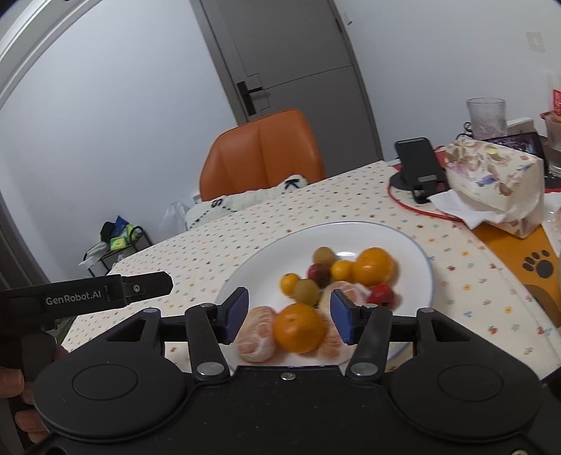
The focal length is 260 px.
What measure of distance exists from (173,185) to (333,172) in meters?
1.147

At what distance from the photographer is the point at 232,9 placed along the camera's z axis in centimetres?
120.4

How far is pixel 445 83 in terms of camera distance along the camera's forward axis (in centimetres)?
75.2

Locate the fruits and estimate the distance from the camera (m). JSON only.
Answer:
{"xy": [336, 276], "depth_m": 0.257}

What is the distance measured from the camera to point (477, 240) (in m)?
0.237

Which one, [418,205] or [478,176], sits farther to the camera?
[418,205]

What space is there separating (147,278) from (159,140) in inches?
69.16

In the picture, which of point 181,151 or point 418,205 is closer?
point 418,205

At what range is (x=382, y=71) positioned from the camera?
3.935 feet

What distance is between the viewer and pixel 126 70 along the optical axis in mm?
1302

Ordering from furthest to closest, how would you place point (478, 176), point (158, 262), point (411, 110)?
point (411, 110)
point (158, 262)
point (478, 176)

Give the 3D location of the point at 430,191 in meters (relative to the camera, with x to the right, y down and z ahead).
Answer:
(0.211, -0.058, 0.345)

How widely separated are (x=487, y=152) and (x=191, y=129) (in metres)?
1.710

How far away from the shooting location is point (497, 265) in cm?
19.6

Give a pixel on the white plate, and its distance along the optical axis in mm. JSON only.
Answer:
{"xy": [417, 259], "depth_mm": 211}

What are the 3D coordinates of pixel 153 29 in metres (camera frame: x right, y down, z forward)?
(-0.913, -1.365, 1.196)

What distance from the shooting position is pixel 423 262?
0.665ft

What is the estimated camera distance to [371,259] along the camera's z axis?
0.754ft

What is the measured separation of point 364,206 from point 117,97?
6.180 ft
